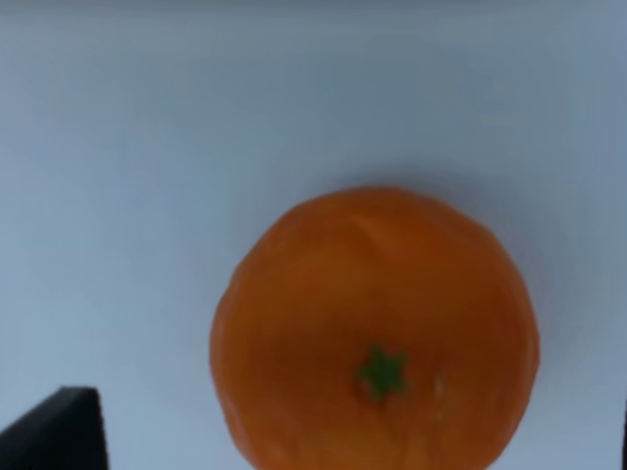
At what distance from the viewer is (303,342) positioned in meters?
0.146

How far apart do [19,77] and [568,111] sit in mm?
148

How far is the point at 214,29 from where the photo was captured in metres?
0.196

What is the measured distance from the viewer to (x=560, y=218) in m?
0.194

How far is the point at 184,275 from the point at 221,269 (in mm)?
10

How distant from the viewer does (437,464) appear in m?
0.143

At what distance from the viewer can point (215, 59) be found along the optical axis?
0.197 metres

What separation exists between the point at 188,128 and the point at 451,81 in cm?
7.2

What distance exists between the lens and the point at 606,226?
0.634ft

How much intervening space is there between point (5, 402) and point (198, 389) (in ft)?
0.177

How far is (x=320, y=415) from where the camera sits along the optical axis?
0.469ft

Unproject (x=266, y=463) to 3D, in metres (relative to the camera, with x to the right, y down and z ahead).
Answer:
(-0.010, 0.047, 0.149)

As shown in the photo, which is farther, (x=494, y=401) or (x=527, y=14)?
(x=527, y=14)

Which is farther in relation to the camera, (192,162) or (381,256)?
(192,162)

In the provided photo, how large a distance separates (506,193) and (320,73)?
0.060 m

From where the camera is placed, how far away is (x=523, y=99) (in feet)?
0.632

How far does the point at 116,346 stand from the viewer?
0.204 metres

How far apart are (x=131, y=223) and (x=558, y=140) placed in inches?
4.66

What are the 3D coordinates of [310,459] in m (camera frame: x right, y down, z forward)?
(-0.001, 0.045, 0.144)

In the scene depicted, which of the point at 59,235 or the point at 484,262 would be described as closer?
the point at 484,262

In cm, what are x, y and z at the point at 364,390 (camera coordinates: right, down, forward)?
(1.0, 3.1, 14.2)
